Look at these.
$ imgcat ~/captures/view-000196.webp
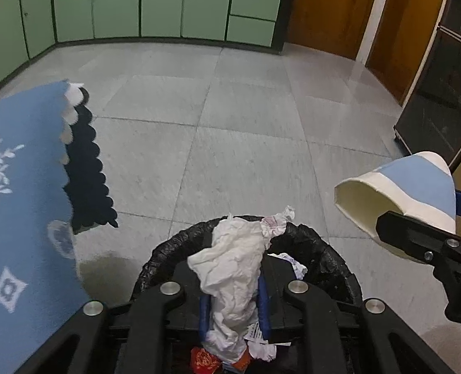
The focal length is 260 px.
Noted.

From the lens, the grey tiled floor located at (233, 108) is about 47.0 in away.
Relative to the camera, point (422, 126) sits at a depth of 38.1 in.
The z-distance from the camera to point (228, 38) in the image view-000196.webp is 69.4 in.
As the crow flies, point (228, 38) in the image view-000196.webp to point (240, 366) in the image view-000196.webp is 80.2 in.
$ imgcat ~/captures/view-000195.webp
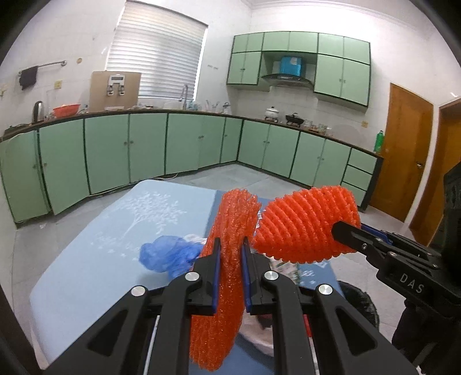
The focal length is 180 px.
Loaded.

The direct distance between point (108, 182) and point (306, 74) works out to 121.3 in.
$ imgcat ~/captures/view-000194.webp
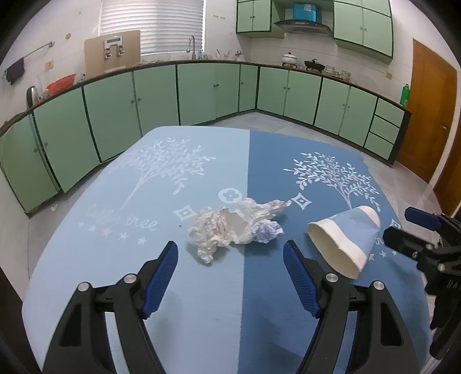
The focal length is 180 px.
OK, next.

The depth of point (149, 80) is 45.3 in.
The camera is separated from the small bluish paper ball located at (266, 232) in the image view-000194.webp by 6.8 in.
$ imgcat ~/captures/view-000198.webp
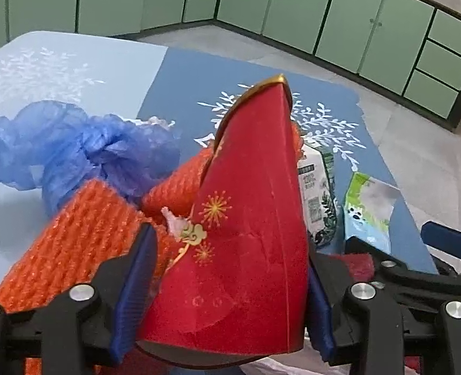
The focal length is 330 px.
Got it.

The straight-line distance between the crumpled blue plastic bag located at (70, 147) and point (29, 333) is 5.3 in.
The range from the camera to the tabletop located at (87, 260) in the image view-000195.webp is 9.4 in.
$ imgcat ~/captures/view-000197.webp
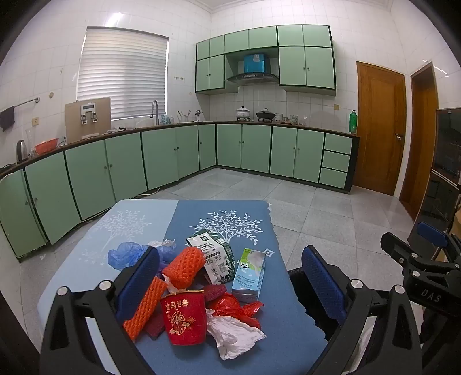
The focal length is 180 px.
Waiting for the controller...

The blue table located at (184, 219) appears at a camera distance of 21.2 in.
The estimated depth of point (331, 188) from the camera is 81.4 in.
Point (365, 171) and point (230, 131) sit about 87.0 in from each other.
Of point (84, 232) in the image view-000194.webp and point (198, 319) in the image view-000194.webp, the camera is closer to point (198, 319) in the image view-000194.webp.
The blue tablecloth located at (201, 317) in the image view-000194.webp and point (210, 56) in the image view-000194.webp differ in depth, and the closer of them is the blue tablecloth located at (201, 317) in the image view-000194.webp.
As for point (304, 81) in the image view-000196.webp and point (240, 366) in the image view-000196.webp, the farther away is point (304, 81) in the image view-000196.webp.
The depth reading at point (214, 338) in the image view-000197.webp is 7.2 in.
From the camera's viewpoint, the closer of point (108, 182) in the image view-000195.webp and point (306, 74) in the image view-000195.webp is point (108, 182) in the image view-000195.webp.
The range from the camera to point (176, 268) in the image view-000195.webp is 8.7 in.
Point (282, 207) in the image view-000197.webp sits 65.8 in from the camera.
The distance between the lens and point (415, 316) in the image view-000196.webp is 22.5 in.
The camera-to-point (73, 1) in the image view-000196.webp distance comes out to 56.1 in.
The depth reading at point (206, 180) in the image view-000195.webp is 80.3 in.
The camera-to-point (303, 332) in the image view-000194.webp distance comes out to 4.4 in.
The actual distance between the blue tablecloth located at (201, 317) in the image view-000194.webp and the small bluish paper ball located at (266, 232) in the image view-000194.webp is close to 4.1 in.
